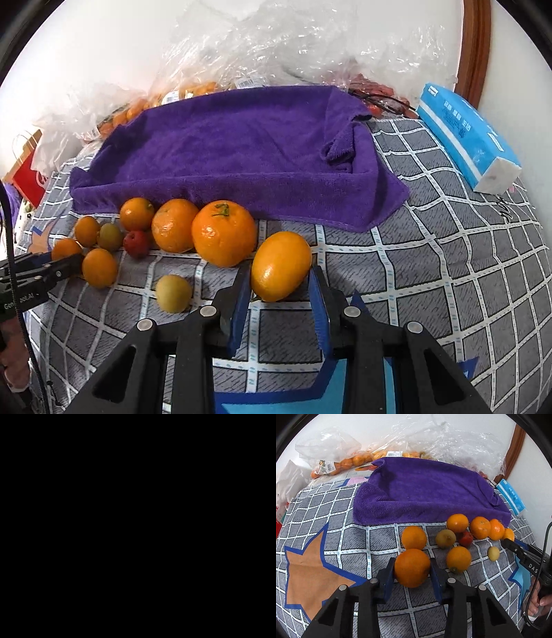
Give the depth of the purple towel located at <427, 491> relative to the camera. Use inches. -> 8.2
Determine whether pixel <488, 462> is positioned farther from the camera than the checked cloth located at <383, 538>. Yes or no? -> yes
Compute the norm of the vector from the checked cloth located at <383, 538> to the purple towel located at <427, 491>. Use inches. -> 5.4
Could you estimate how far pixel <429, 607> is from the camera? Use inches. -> 3.9
